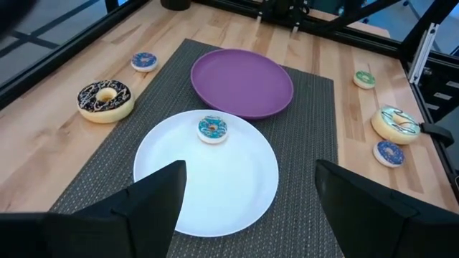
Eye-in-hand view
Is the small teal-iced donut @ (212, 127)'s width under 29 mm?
Nope

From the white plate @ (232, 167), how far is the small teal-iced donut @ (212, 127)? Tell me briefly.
~69 mm

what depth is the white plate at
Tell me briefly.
About 343 mm.

